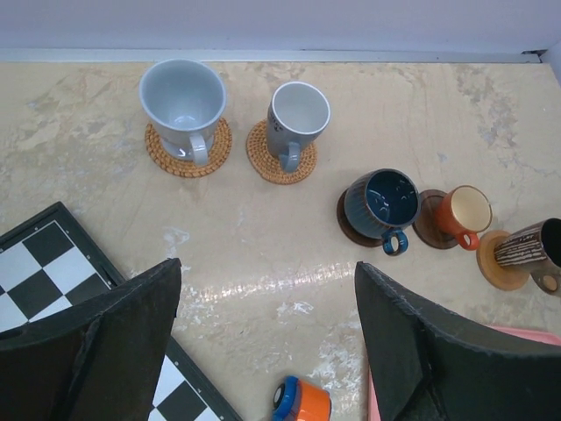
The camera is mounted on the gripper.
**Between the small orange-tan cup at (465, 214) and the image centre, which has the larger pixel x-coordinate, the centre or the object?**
The object

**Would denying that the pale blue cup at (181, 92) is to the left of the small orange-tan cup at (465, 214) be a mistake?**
Yes

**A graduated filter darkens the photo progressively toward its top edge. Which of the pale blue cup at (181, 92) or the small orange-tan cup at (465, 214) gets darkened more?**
The pale blue cup

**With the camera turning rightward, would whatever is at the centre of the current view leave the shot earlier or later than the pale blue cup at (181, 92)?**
Later

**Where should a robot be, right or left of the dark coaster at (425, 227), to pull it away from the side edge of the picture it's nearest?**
Left

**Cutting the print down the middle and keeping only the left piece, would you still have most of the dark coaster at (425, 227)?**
No

